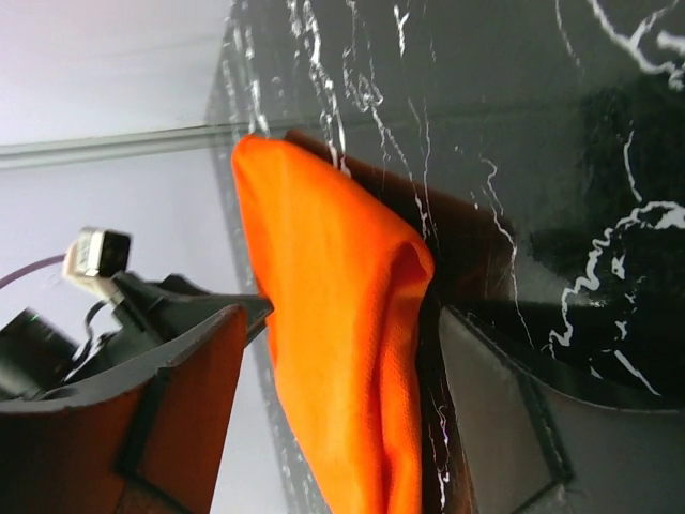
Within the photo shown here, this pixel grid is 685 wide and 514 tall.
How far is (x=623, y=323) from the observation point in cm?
9.1

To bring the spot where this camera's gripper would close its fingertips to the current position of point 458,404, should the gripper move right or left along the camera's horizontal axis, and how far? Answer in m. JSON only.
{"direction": "right", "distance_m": 0.037}

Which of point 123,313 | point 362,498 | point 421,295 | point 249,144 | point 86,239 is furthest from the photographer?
point 86,239

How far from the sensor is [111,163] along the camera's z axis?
2.177 feet

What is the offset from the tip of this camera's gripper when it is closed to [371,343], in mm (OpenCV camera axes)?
(11, 10, 2)

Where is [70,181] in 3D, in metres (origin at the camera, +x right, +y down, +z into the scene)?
(-0.430, -0.125, 0.645)

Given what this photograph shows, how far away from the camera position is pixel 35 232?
0.634 m

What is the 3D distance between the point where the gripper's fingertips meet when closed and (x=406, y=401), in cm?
4.3

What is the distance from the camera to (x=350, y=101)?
0.189 meters

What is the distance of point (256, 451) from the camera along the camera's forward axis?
2.528 feet

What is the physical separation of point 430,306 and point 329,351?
0.064 m

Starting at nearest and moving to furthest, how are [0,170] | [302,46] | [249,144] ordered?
[302,46] < [249,144] < [0,170]

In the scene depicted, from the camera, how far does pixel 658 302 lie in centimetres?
8.3

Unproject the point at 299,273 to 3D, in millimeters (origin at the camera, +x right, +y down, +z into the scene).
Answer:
(-27, 7, 237)

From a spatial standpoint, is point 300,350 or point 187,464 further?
point 300,350

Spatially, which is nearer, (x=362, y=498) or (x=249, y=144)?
(x=362, y=498)

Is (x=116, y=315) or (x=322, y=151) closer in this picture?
(x=322, y=151)

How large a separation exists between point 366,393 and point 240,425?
2.205ft

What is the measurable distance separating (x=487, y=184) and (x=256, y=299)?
0.240 meters

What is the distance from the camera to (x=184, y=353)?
0.100 m

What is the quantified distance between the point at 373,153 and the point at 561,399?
13.3 cm

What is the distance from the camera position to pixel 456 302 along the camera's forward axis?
14.6 centimetres

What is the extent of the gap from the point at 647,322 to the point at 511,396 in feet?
0.104

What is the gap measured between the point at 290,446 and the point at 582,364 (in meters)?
0.536

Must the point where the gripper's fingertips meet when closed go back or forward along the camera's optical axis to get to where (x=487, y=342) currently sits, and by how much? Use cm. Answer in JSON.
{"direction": "back", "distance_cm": 4.2}

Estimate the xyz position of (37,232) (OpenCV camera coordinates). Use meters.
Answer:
(-0.473, -0.044, 0.635)

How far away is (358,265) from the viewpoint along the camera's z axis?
159mm
